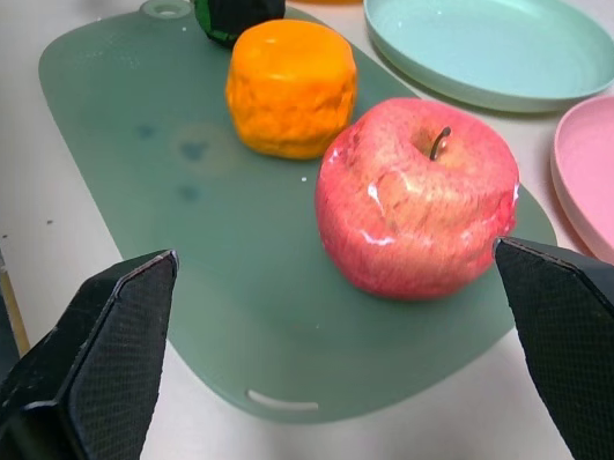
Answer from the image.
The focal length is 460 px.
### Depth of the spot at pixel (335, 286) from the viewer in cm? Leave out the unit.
20.4

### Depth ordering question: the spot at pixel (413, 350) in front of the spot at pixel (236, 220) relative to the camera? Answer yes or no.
yes

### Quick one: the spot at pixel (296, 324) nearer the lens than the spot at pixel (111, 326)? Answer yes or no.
no

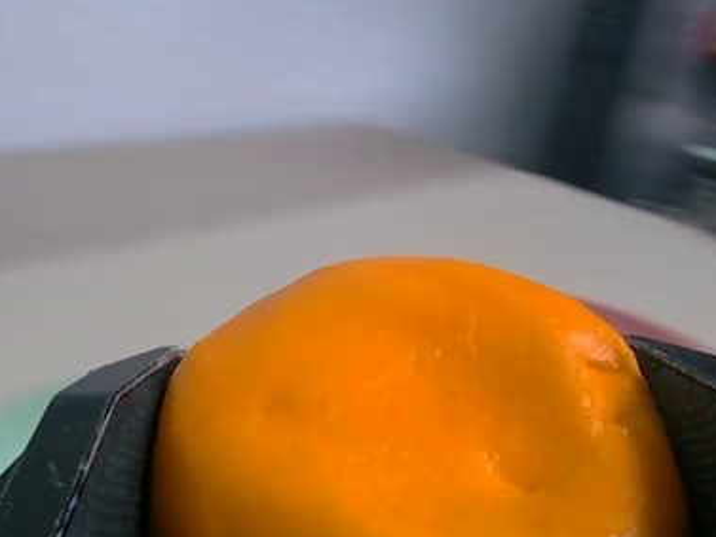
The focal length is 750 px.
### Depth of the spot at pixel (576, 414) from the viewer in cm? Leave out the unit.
7.7

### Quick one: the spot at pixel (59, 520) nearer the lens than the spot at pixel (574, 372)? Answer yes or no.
yes

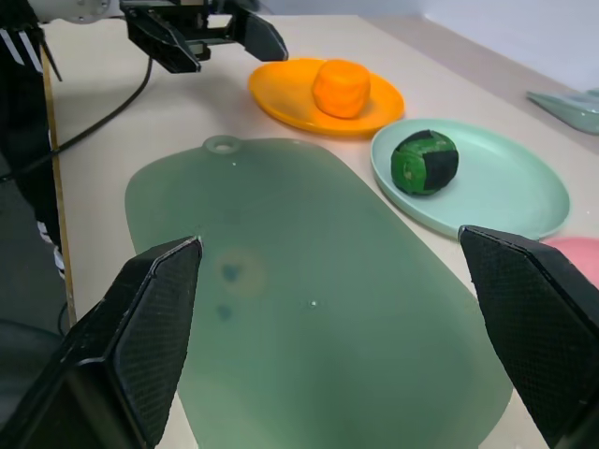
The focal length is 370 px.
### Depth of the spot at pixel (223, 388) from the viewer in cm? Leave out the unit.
20.7

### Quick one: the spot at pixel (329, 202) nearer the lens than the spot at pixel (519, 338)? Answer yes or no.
no

